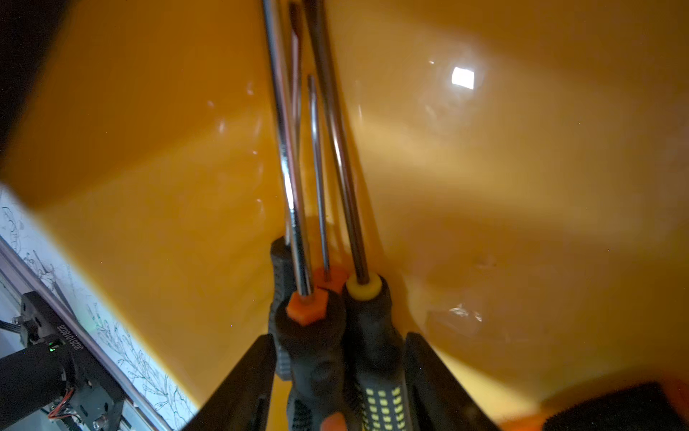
What translation, sideways and vertical only, points the jaws at the screwdriver at pixel x=374, y=343? Answer in a sentence.
Answer:
Before approaching the screwdriver at pixel x=374, y=343, the arm must first move 0.5 in right and 0.2 in up.
What's the z-distance of the screwdriver at pixel x=374, y=343 from the camera? Answer in a sentence.
Answer:
From where the picture was taken, the screwdriver at pixel x=374, y=343 is about 3.6 in away.
